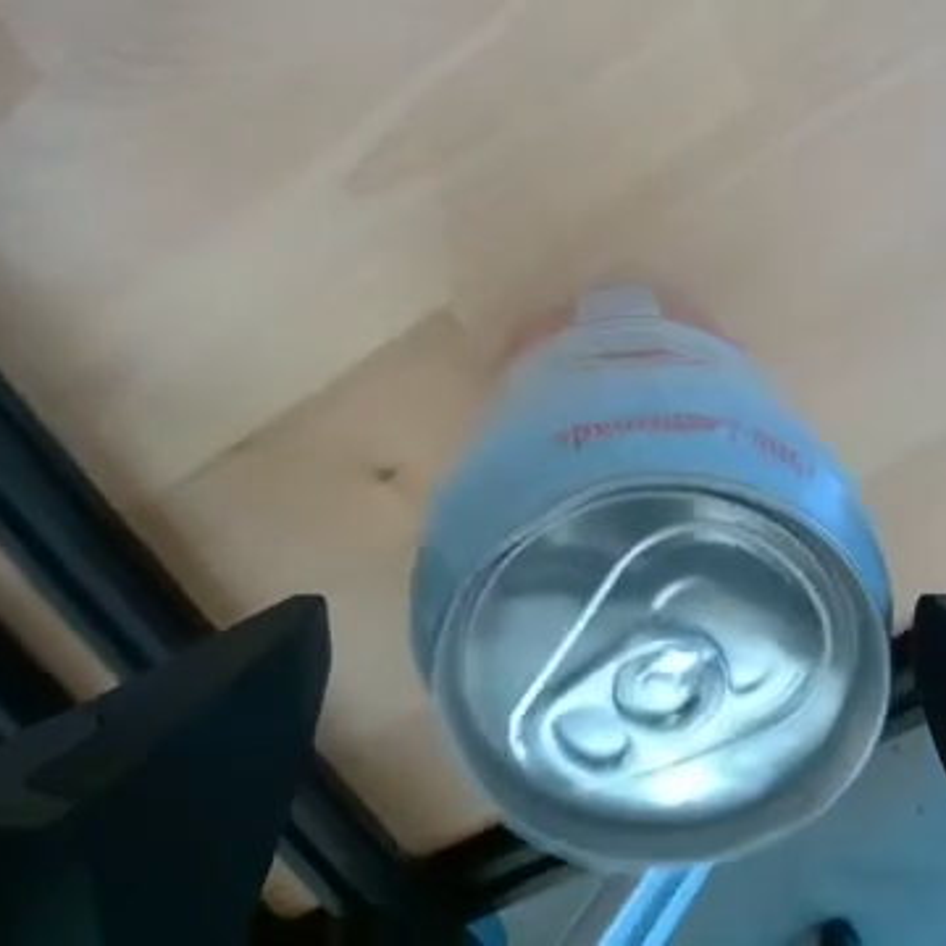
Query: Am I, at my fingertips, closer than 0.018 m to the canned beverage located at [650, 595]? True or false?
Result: True.
